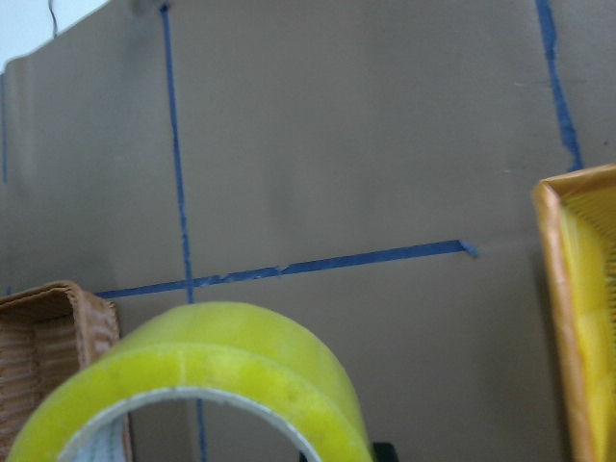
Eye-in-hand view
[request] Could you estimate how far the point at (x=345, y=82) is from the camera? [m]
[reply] 0.429 meters
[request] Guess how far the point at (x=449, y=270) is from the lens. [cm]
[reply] 36.9 centimeters
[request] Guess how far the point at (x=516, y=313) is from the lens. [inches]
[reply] 13.4 inches
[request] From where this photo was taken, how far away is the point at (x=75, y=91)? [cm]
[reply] 65.5 centimeters
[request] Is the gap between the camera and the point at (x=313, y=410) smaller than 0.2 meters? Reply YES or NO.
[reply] YES
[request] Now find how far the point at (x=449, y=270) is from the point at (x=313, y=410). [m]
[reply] 0.283 meters
